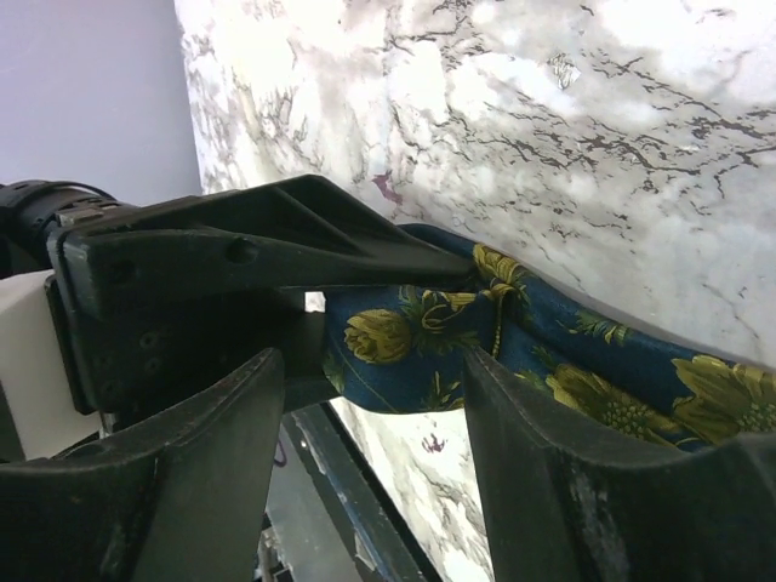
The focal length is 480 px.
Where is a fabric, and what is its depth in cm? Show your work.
Location: (394, 338)
Opposite edges: (326, 309), (718, 358)
Span in the image = sqrt((718 - 326)^2 + (358 - 309)^2) = 395 px
Physical span ≈ 11.6 cm
Depth = focal length * physical span / span in the image = 480 * 11.6 / 395 = 14.1 cm
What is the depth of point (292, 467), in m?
0.561
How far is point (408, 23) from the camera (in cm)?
18.8
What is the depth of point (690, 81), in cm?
10.5
